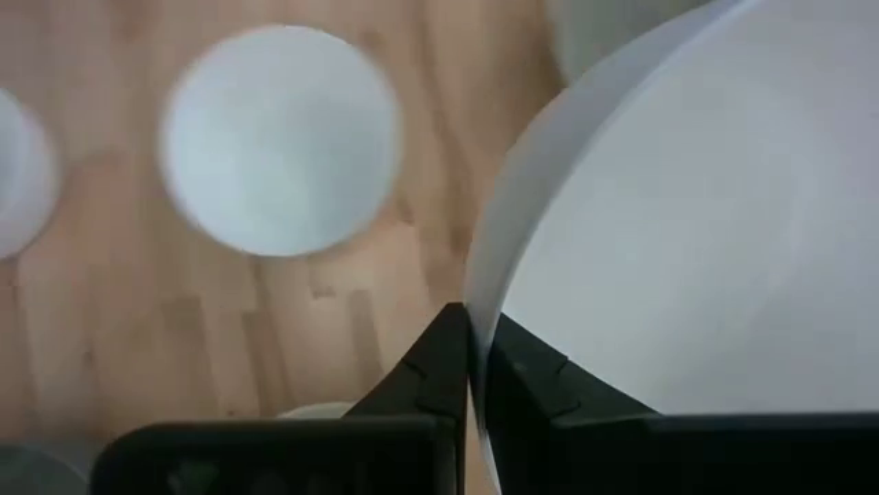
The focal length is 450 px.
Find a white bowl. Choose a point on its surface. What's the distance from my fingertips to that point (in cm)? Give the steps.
Where the fingertips would meet: at (480, 321), depth ≈ 10.9 cm
White bowl: at (282, 123), depth ≈ 35.1 cm
Forward = object depth − fingertip depth = 35.1 − 10.9 = 24.2 cm
Right of the fingertips ≈ -13.3 cm
Down from the fingertips ≈ -11.5 cm
Distance = √(forward² + right² + down²) = √(24.2² + (-13.3)² + (-11.5)²) = 29.9 cm
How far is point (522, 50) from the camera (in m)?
0.37
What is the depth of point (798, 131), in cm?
12.6
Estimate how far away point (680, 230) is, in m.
0.14
